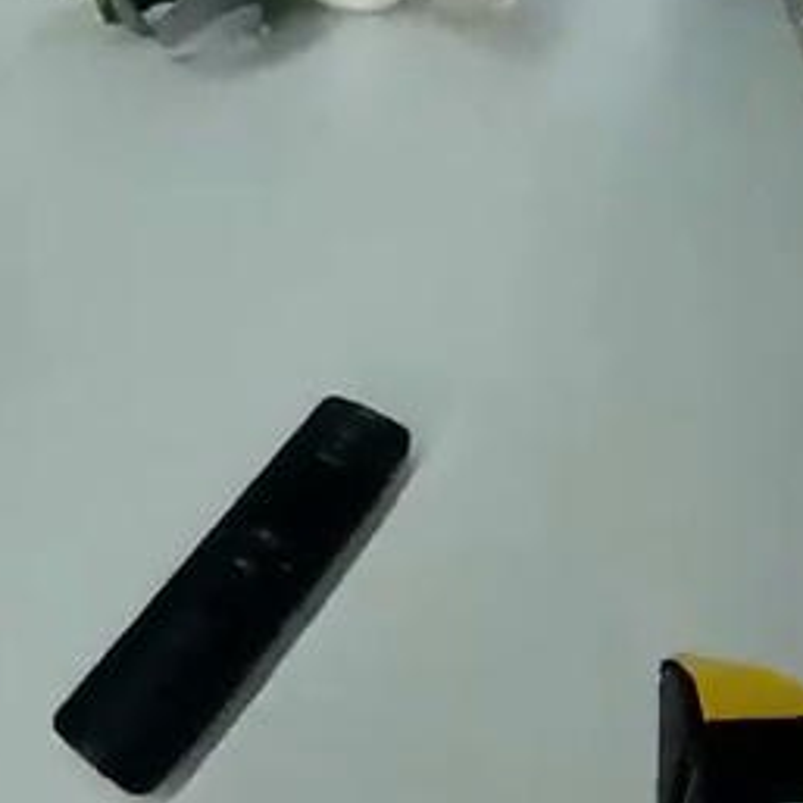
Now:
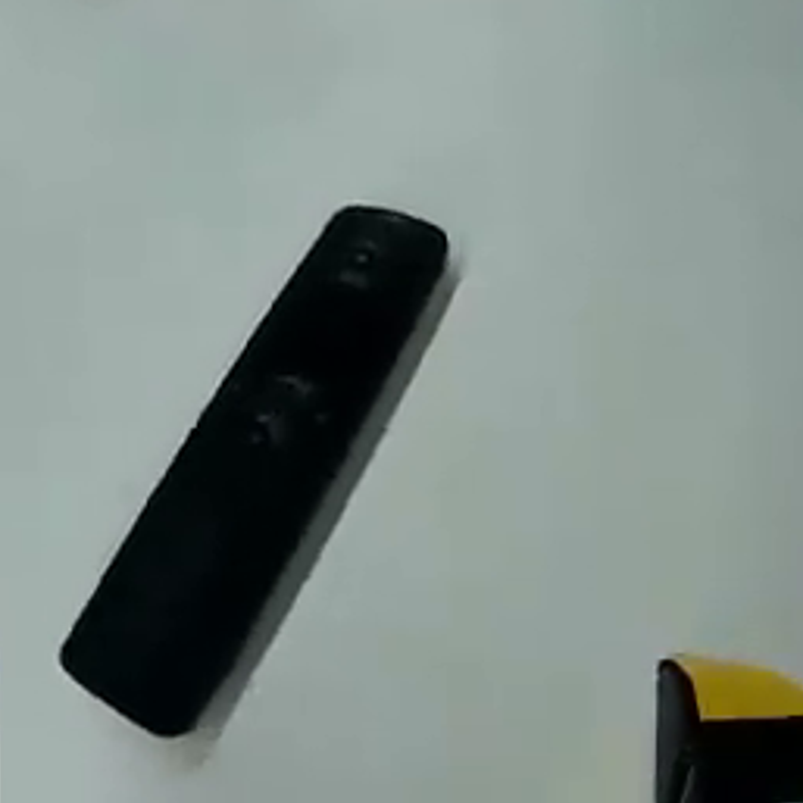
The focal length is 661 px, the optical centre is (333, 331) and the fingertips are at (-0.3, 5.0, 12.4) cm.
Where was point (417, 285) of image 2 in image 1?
[382, 467]
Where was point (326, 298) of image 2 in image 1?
[305, 472]
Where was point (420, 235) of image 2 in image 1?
[386, 430]
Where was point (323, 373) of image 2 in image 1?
[290, 533]
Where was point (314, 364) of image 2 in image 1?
[284, 524]
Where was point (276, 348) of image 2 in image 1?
[259, 507]
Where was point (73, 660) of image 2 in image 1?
[65, 725]
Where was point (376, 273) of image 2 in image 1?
[348, 456]
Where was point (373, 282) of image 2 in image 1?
[345, 463]
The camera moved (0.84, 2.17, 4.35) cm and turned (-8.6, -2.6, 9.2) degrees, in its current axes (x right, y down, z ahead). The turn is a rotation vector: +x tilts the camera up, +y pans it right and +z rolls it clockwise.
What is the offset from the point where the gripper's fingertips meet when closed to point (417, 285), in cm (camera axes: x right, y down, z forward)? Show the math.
Same point in image 1: (382, 467)
Lens distortion: small
Corrected for the turn = (382, 467) rotated by (8.6, 2.6, -9.2) degrees = (424, 355)
Shift in y = 355 - 285 = 70 px
Pixels from centre = 355 - 331 = 24 px
Depth = (focal length * move down - pixels from centre * move ahead) / shift = (661 * 2.17 - 24 * 4.35) / 70 = (1434.37 - 104.4) / 70 = 1329.97 / 70 = 19.0 cm
Right of the camera = (x - centre x) * depth / focal length = (417 - 333) * 19.0 / 661 = 2.4 cm
Down from the camera = (y - centre y) * depth / focal length = (285 - 331) * 19.0 / 661 = -1.3 cm
From the fingertips = (right, down, depth) - fingertips = (2.4, -1.3, 19.0) - (-0.3, 5.0, 12.4) = (2.7, -6.3, 6.6) cm
Would the fingertips close on that exact spot? no
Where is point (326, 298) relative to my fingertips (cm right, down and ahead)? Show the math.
Same point in image 1: (305, 472)
Lens distortion: small
Corrected for the turn = (305, 472) rotated by (8.6, 2.6, -9.2) degrees = (350, 371)
Shift in y = 371 - 298 = 73 px
Pixels from centre = 371 - 331 = 40 px
Depth = (focal length * move down - pixels from centre * move ahead) / shift = (661 * 2.17 - 40 * 4.35) / 73 = (1434.37 - 174) / 73 = 1260.37 / 73 = 17.3 cm
Right of the camera = (x - centre x) * depth / focal length = (326 - 333) * 17.3 / 661 = -0.2 cm
Down from the camera = (y - centre y) * depth / focal length = (298 - 331) * 17.3 / 661 = -0.9 cm
From the fingertips = (right, down, depth) - fingertips = (-0.2, -0.9, 17.3) - (-0.3, 5.0, 12.4) = (0.1, -5.9, 4.9) cm
Would the fingertips close on that exact spot? no
